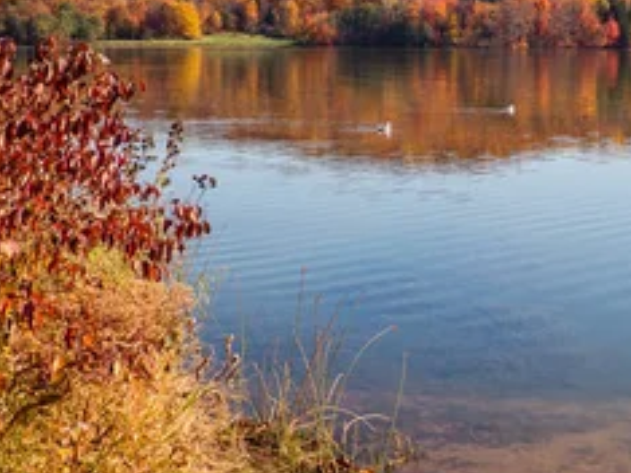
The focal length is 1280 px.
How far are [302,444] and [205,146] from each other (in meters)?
23.2

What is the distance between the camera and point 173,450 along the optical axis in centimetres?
728

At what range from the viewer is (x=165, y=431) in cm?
766

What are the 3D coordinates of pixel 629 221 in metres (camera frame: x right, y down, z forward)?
(5.10, -0.23, 20.38)

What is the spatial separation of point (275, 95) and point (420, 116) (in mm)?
13181

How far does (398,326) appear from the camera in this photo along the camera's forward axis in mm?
14047

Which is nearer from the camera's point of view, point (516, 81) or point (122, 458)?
point (122, 458)

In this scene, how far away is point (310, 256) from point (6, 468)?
11.7m

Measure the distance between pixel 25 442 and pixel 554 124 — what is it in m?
32.6

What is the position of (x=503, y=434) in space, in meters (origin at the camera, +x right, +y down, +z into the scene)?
(1.56, 1.64, 10.57)

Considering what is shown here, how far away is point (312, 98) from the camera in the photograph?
50.8 m

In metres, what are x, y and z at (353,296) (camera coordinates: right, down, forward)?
(0.46, 0.73, 15.53)

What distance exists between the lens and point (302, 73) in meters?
71.4

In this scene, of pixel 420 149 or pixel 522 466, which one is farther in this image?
pixel 420 149

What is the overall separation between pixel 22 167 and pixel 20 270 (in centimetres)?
62

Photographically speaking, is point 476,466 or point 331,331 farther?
point 331,331

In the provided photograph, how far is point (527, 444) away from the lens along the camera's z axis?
405 inches

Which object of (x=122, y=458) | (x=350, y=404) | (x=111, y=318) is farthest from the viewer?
(x=350, y=404)

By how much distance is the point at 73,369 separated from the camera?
23.0ft

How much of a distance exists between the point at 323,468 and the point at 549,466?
1741mm

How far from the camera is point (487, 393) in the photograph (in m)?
11.7

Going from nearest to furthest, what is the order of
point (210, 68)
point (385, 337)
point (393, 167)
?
point (385, 337) → point (393, 167) → point (210, 68)

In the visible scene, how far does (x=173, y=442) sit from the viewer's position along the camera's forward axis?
7.64m
